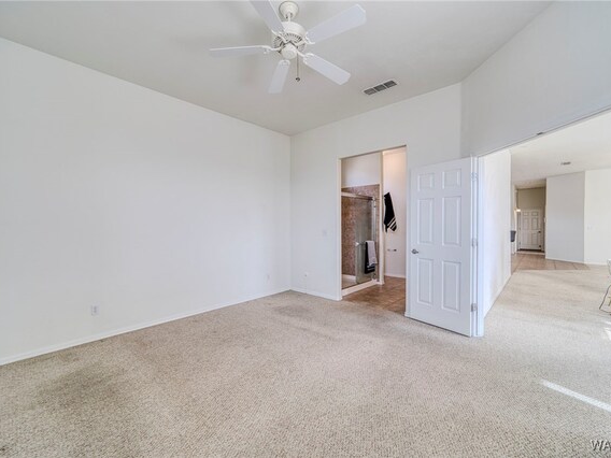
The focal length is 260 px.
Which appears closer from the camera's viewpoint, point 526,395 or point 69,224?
point 526,395

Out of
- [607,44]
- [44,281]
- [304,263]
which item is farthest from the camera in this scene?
[304,263]

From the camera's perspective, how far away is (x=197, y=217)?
156 inches

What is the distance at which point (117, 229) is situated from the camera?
3.21 meters

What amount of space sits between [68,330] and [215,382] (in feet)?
6.39

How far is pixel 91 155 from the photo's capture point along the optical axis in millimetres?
3026

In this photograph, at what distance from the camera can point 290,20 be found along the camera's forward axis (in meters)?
2.14

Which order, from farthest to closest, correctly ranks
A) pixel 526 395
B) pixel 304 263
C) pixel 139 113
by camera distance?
1. pixel 304 263
2. pixel 139 113
3. pixel 526 395

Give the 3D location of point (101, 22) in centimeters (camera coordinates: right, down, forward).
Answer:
(-180, -183, 233)

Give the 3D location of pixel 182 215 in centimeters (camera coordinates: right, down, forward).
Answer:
(-178, -20, 380)

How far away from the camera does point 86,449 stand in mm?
1556

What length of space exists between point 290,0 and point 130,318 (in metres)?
3.78

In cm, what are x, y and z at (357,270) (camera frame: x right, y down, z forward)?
(110, 87, 555)

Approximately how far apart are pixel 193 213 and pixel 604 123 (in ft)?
21.9

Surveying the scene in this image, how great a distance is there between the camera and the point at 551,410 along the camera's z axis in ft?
6.03

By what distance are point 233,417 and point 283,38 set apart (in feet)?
9.23

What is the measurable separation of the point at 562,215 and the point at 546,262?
1.67m

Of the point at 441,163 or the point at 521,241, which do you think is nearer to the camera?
the point at 441,163

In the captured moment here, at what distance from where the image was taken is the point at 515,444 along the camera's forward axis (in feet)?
5.09

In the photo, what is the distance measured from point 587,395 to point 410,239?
215cm

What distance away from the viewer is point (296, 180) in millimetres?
5251

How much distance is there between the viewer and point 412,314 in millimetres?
3627

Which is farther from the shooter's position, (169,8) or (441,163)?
(441,163)
